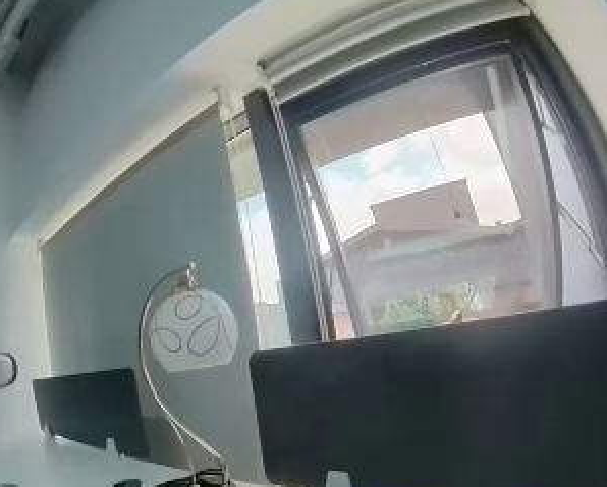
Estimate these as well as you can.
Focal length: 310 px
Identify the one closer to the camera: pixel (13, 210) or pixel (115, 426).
pixel (115, 426)
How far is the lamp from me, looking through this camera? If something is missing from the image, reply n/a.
14.4 inches
